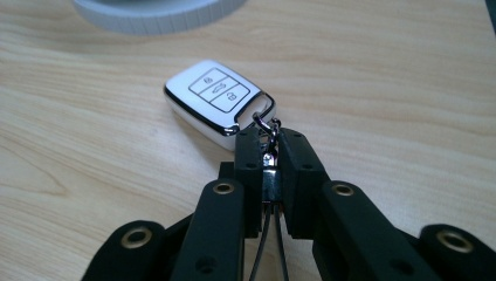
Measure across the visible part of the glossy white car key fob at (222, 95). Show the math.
True size ≈ 4.0 cm
Edge pixels: (197, 129), (238, 74)
Size in the image = sqrt((238 - 197)^2 + (129 - 74)^2) = 69 px
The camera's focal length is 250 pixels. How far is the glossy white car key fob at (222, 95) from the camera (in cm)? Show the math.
Distance from the camera = focal length * true size / size in the image = 250 * 4.0 / 69 = 14.5 cm
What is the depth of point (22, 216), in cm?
12.2
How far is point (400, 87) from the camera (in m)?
0.164
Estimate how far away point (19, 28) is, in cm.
20.0
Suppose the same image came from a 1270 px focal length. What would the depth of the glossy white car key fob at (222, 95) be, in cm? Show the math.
Distance from the camera = focal length * true size / size in the image = 1270 * 4.0 / 69 = 73.6 cm
